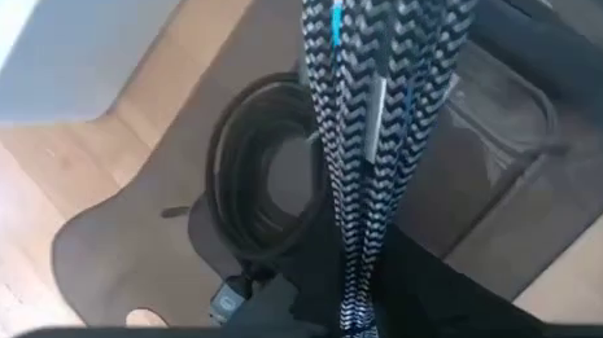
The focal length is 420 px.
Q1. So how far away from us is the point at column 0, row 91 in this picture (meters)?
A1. approx. 0.189 meters

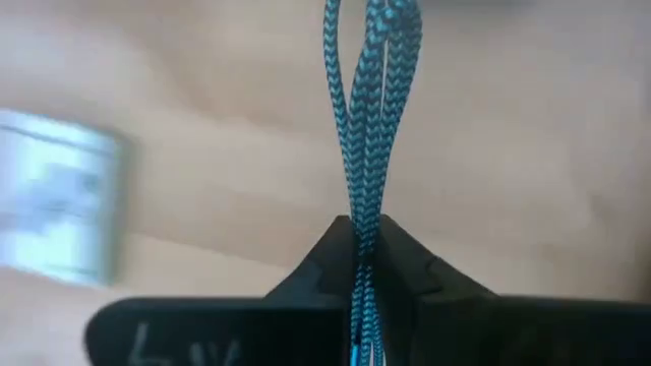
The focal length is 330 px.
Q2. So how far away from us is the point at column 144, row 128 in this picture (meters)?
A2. approx. 0.241 meters

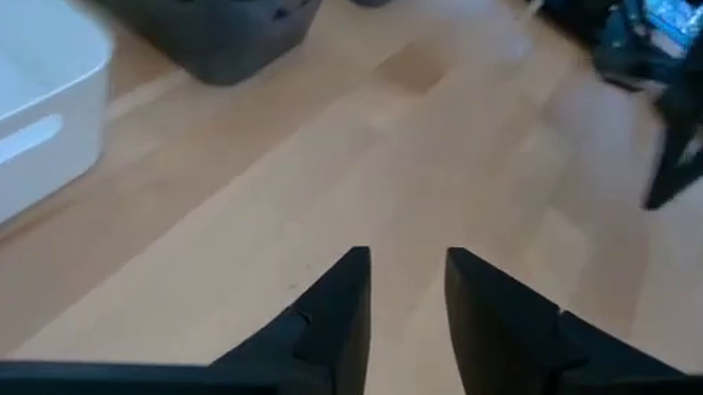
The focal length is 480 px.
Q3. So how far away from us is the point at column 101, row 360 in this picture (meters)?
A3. approx. 0.227 meters

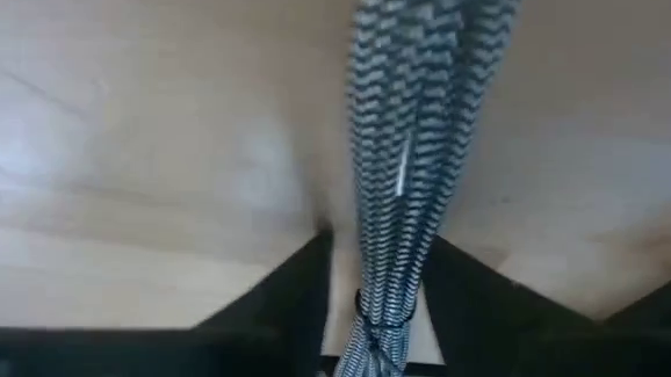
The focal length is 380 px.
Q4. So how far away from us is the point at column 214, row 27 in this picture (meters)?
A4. approx. 0.060 meters

